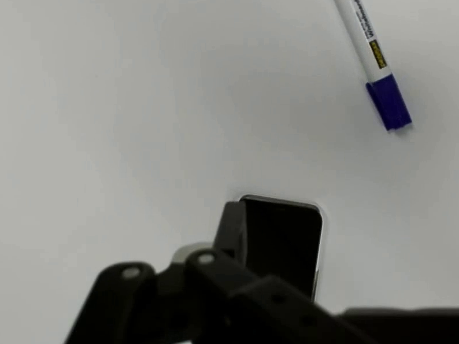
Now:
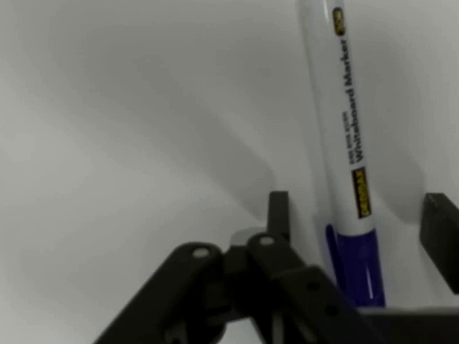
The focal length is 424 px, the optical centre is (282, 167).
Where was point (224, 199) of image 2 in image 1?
[246, 79]
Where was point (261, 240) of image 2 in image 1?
on the gripper
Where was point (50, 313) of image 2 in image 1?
[163, 157]
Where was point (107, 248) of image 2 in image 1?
[189, 115]
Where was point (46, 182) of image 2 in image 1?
[156, 82]
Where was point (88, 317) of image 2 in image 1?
[182, 158]
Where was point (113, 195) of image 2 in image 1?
[189, 84]
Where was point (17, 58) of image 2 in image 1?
[138, 17]
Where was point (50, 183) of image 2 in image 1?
[158, 82]
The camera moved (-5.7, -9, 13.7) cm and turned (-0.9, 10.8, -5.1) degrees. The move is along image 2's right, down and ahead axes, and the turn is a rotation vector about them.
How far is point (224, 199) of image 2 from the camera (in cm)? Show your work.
Same point in image 1: (246, 79)
Lens distortion: small
Corrected for the turn = (246, 79) rotated by (0.9, -10.8, 5.1) degrees = (172, 62)
Disparity in y = 62 - 199 = -137 px
Pixels from centre = 62 - 167 = -105 px
Depth = (focal length * move down - pixels from centre * move ahead) / disparity = (424 * (-9) - (-105) * 13.7) / (-137) = (-3816 - (-1438.5)) / (-137) = -2377.5 / (-137) = 17.4 cm
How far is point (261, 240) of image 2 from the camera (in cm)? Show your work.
Same point in image 1: it moves with the camera, so can't triangulate
Depth ~ 12.4 cm
